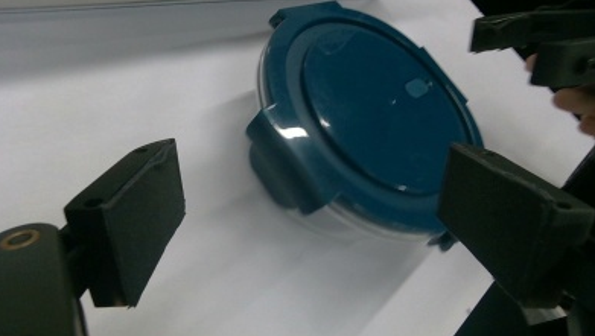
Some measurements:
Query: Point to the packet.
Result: I can't find the packet in this picture.
Query: Give the depth of the point at (299, 277) relative to the camera. A rough figure will do.
Result: The point at (299, 277) lies at roughly 19 cm from the camera.
